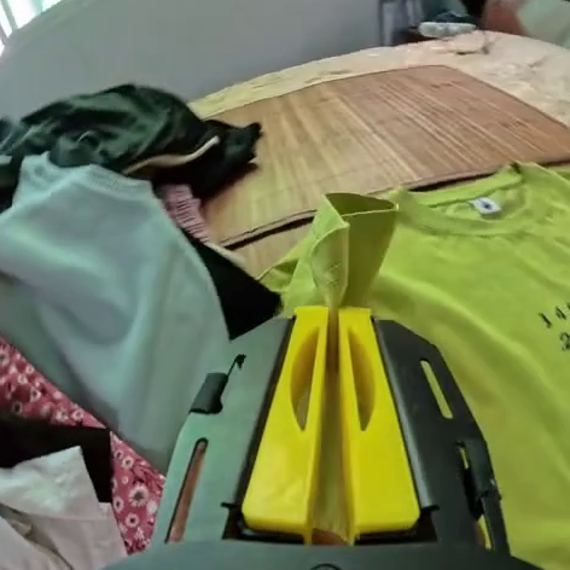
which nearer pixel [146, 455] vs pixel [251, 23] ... pixel [146, 455]
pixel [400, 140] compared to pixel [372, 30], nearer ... pixel [400, 140]
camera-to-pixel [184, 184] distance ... 629 millimetres
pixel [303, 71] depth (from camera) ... 1229 millimetres
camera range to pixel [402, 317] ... 368 millimetres
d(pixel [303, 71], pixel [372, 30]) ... 1276 millimetres
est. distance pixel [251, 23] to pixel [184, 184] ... 1840 millimetres
